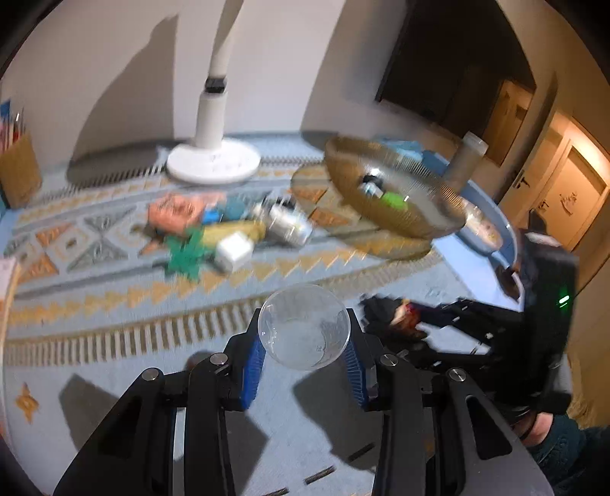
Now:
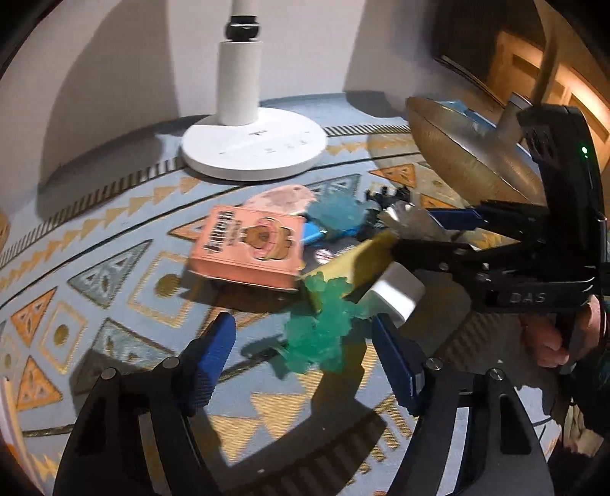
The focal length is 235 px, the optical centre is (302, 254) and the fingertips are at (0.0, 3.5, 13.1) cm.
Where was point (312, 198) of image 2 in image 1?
[222, 197]
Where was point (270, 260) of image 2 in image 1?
[178, 219]
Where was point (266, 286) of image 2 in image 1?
[174, 232]
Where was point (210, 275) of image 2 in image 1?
[154, 225]
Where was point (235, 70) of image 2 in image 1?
[206, 113]
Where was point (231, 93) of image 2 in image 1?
[203, 128]
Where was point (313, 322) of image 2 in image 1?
[185, 247]
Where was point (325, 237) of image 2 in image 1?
[221, 219]
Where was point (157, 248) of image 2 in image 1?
[137, 210]
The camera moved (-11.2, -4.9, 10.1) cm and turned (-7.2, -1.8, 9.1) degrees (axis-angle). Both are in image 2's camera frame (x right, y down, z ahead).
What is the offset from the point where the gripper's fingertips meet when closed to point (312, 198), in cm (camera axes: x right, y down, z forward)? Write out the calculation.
Match in image 1: (222, 197)
Lens distortion: too large to triangulate
Estimated depth: about 17.4 cm
Right of the camera: about 0.7 cm
Down from the camera: about -4.3 cm
Offset = (right, down, depth) - fingertips = (0.7, -4.3, 17.4) - (0.0, 3.5, 13.1) = (0.7, -7.8, 4.3) cm
Between the fingers? no
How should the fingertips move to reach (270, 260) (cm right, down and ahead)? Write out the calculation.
Match in image 1: (178, 219)
Lens distortion: too large to triangulate
Estimated depth: about 11.3 cm
Right of the camera = (x - centre x) * depth / focal length = (270 - 302) * 11.3 / 235 = -1.5 cm
Down from the camera = (y - centre y) * depth / focal length = (260 - 254) * 11.3 / 235 = 0.3 cm
Offset = (right, down, depth) - fingertips = (-1.5, 0.3, 11.3) - (0.0, 3.5, 13.1) = (-1.5, -3.2, -1.8) cm
Between the fingers? no
